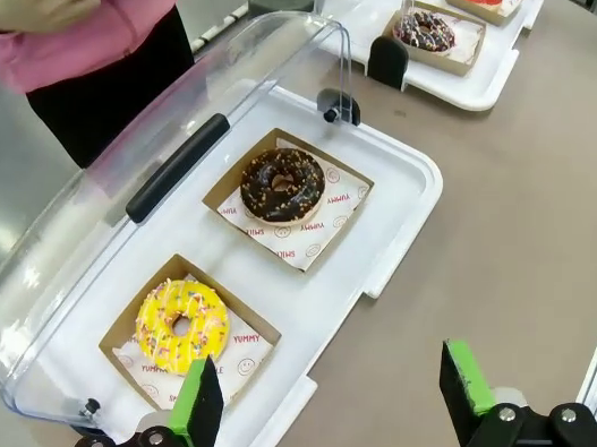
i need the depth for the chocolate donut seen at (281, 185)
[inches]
Around 17.6 in.
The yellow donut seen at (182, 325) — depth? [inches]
Around 15.5 in.
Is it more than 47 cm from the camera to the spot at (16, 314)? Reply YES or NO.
NO.
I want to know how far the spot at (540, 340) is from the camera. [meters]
Around 0.374 m.
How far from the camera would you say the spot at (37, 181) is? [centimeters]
Around 169.3 cm.
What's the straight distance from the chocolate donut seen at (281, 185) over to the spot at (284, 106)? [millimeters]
Around 134 mm.
